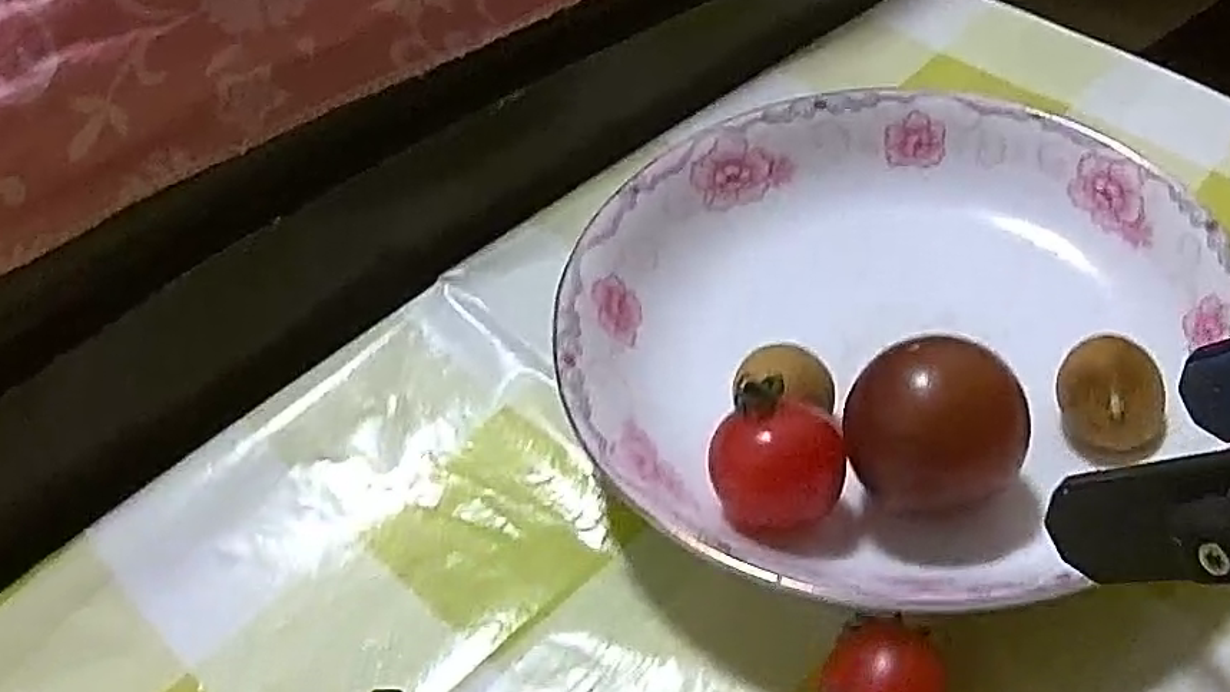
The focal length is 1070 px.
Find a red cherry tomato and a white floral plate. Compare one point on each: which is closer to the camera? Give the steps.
Red cherry tomato: at (776, 464), depth ≈ 22.6 cm
White floral plate: at (930, 221), depth ≈ 30.3 cm
Compare the depths: 22.6 < 30.3
Closer: red cherry tomato
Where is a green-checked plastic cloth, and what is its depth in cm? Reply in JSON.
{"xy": [257, 593], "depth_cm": 26.2}
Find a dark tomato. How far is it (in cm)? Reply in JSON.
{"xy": [937, 424], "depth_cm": 21.7}
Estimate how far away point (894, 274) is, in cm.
29.5
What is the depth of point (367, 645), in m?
0.250
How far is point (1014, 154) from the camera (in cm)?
29.5
